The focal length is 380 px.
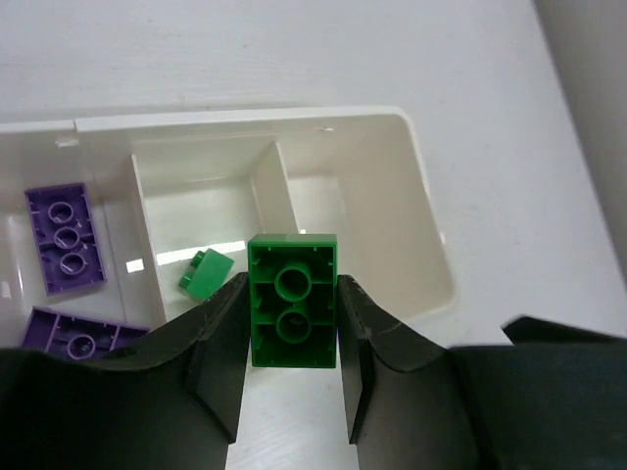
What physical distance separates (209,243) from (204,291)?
49 mm

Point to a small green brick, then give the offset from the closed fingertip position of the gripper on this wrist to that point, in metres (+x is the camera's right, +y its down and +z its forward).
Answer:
(209,274), offset (-0.061, 0.005, 0.093)

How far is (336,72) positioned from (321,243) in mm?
278

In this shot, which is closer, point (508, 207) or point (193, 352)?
point (193, 352)

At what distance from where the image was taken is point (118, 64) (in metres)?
0.28

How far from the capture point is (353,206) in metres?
0.32

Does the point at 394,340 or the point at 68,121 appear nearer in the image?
the point at 394,340

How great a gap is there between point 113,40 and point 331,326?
277 millimetres

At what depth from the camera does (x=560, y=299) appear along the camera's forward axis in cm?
43.6

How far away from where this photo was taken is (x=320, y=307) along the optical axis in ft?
0.46

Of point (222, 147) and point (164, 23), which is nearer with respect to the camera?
point (222, 147)

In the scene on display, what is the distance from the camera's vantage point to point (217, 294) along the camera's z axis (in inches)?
4.65

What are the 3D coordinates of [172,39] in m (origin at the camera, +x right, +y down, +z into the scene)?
(-0.113, -0.159, 0.300)

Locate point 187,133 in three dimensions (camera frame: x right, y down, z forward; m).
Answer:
(-0.069, -0.057, 0.205)

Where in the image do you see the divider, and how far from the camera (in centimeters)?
(272, 187), 26.3 centimeters

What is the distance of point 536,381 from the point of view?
32 millimetres

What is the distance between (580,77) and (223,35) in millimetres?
502

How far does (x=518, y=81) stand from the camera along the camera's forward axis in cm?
48.0

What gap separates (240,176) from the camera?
0.29 meters
